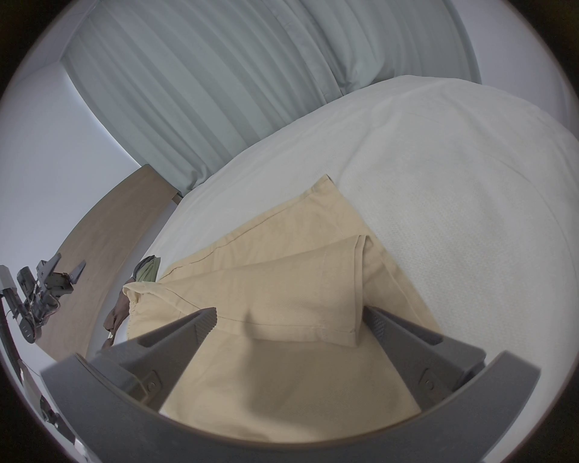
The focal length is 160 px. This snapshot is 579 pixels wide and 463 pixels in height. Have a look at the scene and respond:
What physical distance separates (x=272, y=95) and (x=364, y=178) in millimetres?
1014

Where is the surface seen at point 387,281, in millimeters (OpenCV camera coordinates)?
(64, 32, 89)

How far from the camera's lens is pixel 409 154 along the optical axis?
0.152m

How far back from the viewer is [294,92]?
785 mm

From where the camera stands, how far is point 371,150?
7.93 inches

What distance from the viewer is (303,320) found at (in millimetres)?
101

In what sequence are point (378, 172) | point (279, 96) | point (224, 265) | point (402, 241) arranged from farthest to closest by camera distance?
1. point (279, 96)
2. point (224, 265)
3. point (378, 172)
4. point (402, 241)

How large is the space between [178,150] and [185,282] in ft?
4.152

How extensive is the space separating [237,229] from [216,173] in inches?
41.18

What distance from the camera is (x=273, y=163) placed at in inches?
16.01

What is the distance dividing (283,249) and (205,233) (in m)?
0.263

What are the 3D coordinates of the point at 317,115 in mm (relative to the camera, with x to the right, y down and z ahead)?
(132, -548, 625)

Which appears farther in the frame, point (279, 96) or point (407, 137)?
point (279, 96)

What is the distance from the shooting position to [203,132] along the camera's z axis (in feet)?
3.023

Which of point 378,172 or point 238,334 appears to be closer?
point 238,334

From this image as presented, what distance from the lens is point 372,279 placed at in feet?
0.314

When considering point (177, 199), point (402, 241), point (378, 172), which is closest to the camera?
point (402, 241)

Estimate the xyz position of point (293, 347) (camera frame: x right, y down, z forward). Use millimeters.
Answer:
(4, 84, 99)

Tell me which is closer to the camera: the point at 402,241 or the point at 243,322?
the point at 402,241

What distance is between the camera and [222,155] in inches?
41.98

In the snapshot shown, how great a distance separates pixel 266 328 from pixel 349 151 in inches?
10.79

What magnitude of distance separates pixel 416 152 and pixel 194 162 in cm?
137.7

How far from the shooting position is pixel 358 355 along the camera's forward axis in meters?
0.075
